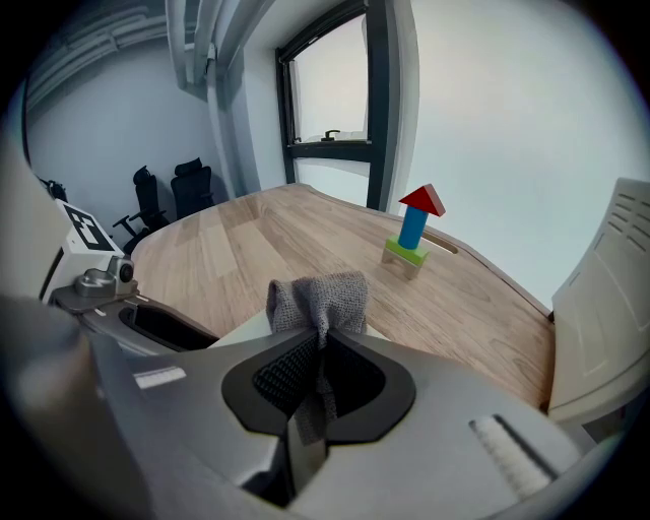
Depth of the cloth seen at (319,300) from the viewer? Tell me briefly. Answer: The depth of the cloth seen at (319,300) is 10.7 cm.
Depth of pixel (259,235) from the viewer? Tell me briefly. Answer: The depth of pixel (259,235) is 34.4 cm.
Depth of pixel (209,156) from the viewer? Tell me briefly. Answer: The depth of pixel (209,156) is 130.3 cm.
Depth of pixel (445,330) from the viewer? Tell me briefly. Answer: The depth of pixel (445,330) is 15.1 cm.
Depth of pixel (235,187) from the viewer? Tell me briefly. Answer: The depth of pixel (235,187) is 159.5 cm.
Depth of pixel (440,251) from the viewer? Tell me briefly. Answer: The depth of pixel (440,251) is 27.1 cm.
